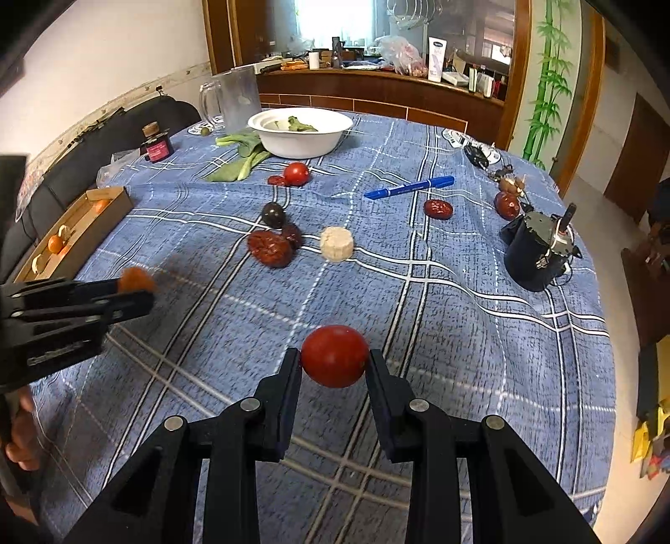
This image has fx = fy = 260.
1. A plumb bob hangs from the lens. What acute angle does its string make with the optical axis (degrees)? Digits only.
40
